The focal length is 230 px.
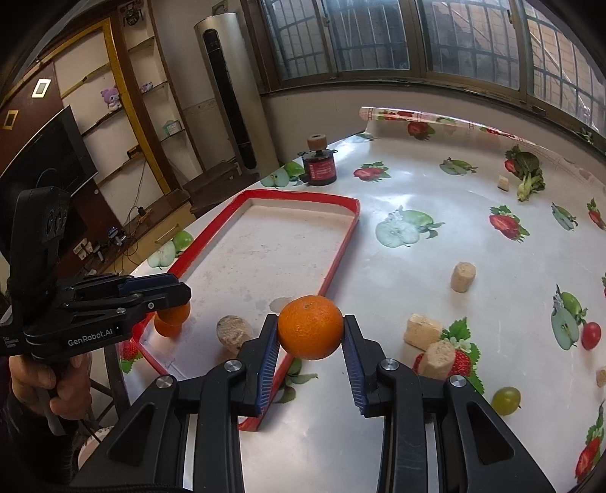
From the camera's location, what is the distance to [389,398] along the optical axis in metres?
0.066

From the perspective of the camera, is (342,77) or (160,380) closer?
(160,380)

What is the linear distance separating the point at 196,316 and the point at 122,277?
4.30 inches

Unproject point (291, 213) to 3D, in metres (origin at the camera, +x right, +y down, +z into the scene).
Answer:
(-0.028, -0.074, 0.357)

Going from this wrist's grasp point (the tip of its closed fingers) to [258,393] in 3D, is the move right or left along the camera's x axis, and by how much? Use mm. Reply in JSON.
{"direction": "left", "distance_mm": 18}

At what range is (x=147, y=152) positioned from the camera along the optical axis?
1.433 meters

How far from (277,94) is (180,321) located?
209.4 centimetres

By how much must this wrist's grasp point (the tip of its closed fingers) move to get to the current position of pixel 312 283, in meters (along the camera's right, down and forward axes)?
(0.002, -0.011, 0.130)

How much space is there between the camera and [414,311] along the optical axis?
211 millimetres

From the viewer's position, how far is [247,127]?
1.650 meters

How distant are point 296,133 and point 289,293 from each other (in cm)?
195.2

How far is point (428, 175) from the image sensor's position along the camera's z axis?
383 millimetres

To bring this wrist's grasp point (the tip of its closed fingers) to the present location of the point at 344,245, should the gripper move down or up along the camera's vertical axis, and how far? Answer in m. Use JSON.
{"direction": "up", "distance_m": 0.054}

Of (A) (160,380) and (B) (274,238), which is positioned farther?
(B) (274,238)

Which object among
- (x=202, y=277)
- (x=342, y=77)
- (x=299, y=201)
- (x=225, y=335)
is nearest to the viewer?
(x=225, y=335)

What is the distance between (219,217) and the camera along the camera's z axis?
34.5cm

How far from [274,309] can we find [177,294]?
0.106m

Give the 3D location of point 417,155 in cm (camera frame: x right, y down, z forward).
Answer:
(24.6, -24.0, 44.9)

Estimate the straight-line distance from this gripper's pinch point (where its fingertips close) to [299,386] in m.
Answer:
0.092

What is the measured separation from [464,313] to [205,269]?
328 millimetres

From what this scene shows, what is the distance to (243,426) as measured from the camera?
13.8 centimetres

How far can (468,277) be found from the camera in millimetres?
191

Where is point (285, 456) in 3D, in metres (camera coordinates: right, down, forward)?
(-0.019, 0.158, 0.140)

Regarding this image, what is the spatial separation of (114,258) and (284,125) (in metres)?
1.795

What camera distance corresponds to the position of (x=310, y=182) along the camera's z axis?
421 mm

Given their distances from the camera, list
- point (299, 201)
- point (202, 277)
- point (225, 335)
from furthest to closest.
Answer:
1. point (299, 201)
2. point (202, 277)
3. point (225, 335)

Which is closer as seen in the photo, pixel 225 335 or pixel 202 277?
pixel 225 335
